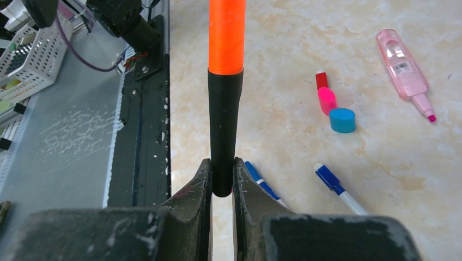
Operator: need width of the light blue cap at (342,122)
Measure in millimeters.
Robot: approx. 24 millimeters
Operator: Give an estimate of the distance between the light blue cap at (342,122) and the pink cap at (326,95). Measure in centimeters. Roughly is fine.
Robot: approx. 4 centimeters
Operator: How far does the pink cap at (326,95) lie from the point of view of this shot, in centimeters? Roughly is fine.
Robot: approx. 27 centimeters
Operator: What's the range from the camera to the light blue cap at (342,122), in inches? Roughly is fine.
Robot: approx. 10 inches
